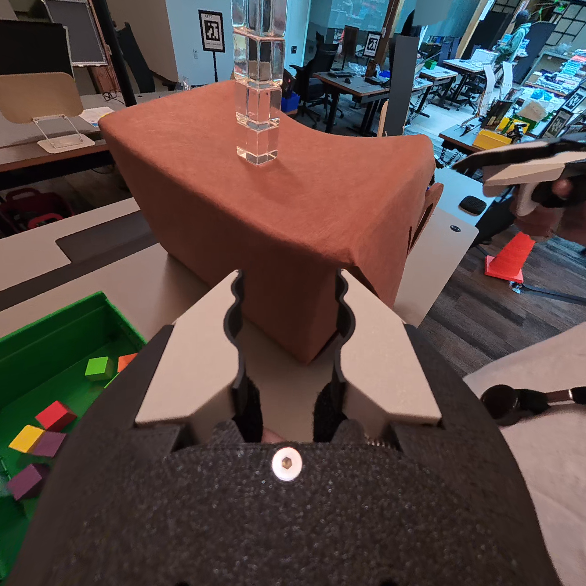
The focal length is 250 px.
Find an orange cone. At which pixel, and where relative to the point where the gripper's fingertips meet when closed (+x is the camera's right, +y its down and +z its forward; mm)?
(507, 257), offset (1921, -307, 2050)

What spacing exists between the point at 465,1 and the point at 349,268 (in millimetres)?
8095

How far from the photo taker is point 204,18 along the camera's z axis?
2.650 metres

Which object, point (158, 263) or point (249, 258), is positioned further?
point (158, 263)

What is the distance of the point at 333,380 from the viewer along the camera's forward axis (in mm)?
82

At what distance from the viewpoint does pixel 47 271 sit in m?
0.482

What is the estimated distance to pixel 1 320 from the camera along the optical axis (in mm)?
411

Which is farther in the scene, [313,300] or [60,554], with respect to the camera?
[313,300]

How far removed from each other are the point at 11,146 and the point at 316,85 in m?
3.774

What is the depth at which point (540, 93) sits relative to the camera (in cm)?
371.2

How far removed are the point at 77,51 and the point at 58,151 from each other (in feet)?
3.090

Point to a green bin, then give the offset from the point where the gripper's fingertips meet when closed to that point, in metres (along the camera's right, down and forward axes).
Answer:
(47, 364), offset (-0.352, 0.118, 0.200)

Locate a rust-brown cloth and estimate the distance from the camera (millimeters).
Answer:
(253, 215), 236 millimeters

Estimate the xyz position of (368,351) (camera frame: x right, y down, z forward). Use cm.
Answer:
(2.5, 1.9, 8.1)

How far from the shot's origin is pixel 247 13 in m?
0.221

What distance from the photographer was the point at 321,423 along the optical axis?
37.9 centimetres

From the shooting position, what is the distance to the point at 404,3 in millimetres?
4319

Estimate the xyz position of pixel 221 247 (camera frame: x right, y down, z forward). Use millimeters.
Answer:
(-90, -57, 309)

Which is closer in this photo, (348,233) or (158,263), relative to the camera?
(348,233)

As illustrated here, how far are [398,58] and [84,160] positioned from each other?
173.0 cm
